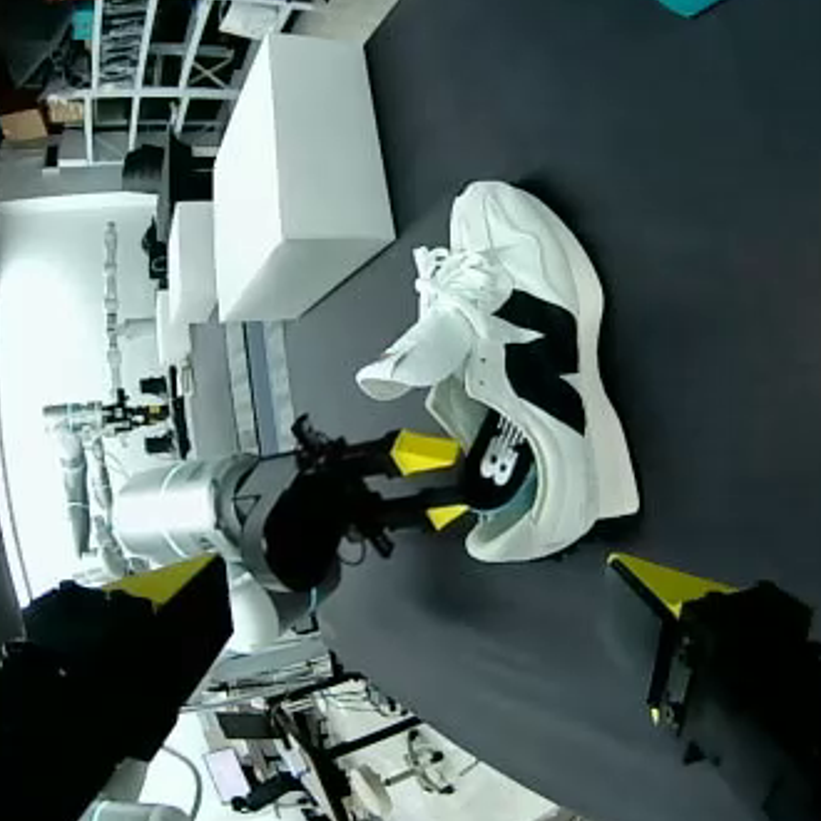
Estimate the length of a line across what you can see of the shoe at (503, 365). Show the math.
Actual size ~ 23.4 cm
Edge pixels: (428, 252), (602, 516)
Size in the image = sqrt((602 - 428)**2 + (516 - 252)**2) = 316 px
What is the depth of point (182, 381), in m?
2.56
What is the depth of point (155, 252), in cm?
369.9
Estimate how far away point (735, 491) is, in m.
0.28
